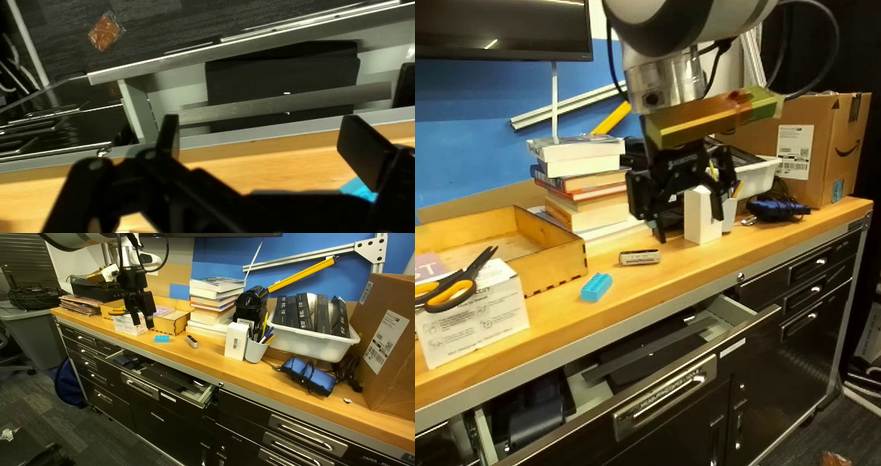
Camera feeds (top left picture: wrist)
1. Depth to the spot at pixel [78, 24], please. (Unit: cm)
About 135.1 cm
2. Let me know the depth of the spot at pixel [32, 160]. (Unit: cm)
About 46.3 cm
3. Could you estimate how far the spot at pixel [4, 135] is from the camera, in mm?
About 644 mm
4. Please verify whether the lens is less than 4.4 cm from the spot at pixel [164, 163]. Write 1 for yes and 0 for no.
0
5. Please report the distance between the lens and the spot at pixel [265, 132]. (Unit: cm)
About 36.9 cm
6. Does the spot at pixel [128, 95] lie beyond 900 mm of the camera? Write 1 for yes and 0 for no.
0
